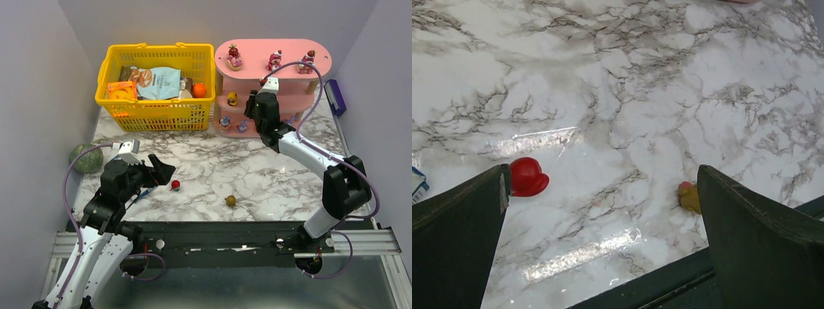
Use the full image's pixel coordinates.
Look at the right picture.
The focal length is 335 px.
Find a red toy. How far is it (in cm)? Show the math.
Position in the image: (527, 177)
Opposite edges: (529, 157), (530, 196)
Size in the image = √((530 − 529)² + (196 − 157)²) = 39 px
True size ≈ 3.4 cm
Depth = focal length × true size / size in the image = 335 × 3.4 / 39 = 29.2 cm
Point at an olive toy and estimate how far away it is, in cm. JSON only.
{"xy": [689, 197], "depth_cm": 40.7}
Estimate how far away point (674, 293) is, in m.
0.40
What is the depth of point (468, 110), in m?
0.32
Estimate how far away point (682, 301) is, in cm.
39.8
